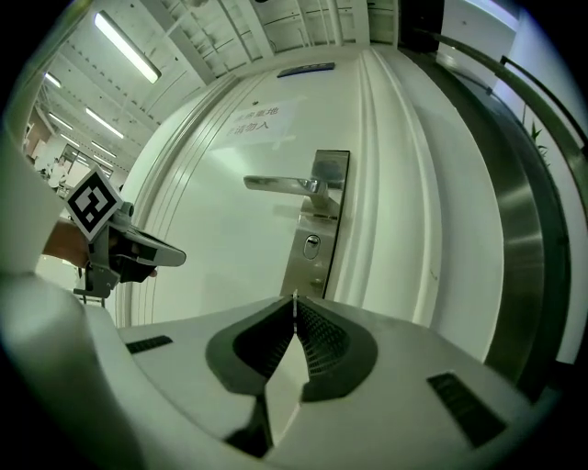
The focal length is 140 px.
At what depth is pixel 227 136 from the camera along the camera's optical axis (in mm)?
414

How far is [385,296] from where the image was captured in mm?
146

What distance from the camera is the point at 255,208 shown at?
0.927 ft

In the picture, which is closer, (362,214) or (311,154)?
(362,214)

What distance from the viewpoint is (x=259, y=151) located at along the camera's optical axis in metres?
0.333

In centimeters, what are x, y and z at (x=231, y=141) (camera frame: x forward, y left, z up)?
(39.3, 21.6, 30.0)

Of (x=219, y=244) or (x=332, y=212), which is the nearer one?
(x=332, y=212)

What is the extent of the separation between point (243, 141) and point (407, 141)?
1.379 ft

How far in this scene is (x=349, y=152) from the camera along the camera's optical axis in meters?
0.258

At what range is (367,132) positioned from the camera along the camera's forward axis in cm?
22.8

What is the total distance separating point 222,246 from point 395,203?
32.7cm

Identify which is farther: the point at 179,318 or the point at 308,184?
the point at 179,318

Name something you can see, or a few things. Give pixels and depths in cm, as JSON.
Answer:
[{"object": "steel lock plate", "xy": [308, 273], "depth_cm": 21.2}, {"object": "lever handle", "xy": [281, 183], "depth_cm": 19.6}, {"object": "key", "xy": [295, 300], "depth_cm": 10.0}, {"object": "door", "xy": [220, 138], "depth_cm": 42.4}, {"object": "keyhole", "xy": [312, 243], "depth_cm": 22.1}]

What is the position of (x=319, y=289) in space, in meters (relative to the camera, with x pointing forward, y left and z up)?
(0.200, -0.036, -0.089)

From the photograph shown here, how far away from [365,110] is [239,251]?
432 millimetres

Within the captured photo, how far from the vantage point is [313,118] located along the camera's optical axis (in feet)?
1.052

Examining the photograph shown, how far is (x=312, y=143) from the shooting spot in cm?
29.3

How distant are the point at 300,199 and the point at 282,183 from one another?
72 millimetres
